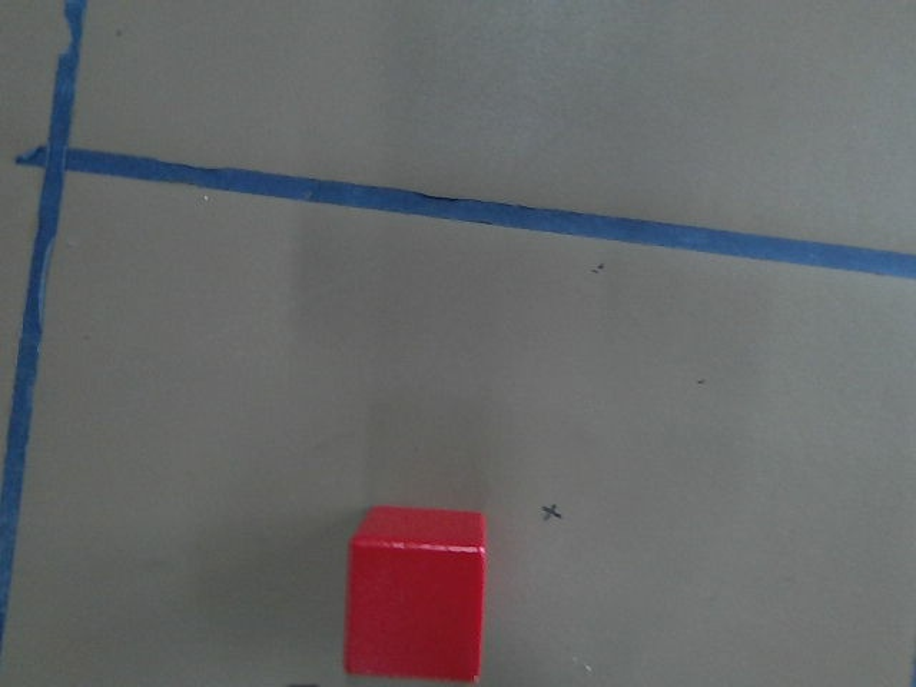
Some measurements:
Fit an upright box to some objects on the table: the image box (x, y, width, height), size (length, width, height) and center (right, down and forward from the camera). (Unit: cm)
red block: [345, 507, 140, 174], [5.1, 4.9, 4.9], [-1.5, 9.5, 26.4] cm

